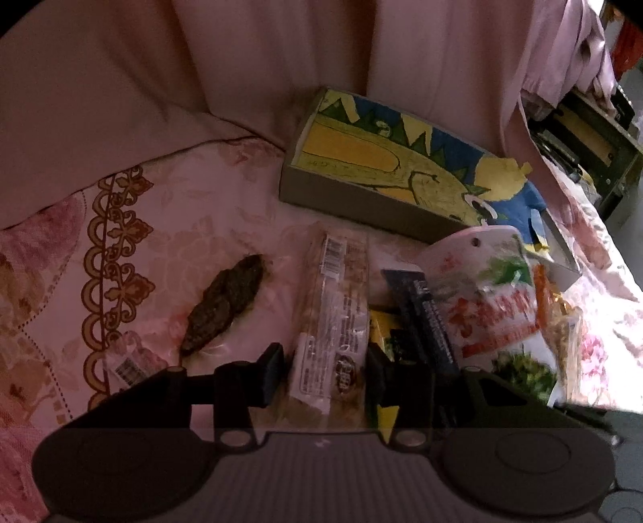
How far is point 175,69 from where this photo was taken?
0.771 feet

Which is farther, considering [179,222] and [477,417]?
[179,222]

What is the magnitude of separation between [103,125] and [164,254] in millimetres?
178

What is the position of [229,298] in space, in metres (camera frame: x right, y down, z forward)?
(-0.055, 0.011, 0.167)

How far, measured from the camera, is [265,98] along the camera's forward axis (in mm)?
316

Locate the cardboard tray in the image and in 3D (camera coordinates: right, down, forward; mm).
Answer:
(353, 201), at (24, -63, 233)

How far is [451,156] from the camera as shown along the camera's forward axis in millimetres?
398

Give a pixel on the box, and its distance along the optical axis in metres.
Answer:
[386,161], 0.331 metres

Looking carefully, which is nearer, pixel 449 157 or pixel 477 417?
pixel 477 417

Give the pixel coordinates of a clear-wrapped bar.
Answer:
(335,318)

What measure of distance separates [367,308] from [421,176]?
0.238 meters

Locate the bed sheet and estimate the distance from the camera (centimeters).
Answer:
(192, 225), 19.6 centimeters

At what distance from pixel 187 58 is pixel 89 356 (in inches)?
11.76

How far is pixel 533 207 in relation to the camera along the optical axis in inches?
13.99

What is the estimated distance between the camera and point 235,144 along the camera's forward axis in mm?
272

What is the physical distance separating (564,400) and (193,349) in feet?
0.769

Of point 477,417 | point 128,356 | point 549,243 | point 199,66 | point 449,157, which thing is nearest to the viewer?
point 477,417

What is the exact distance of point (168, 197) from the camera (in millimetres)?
202

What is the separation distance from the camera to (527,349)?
6.22 inches

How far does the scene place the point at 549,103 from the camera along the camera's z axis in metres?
0.529

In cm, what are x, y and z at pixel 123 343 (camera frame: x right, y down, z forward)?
(-11.0, 3.5, 13.4)
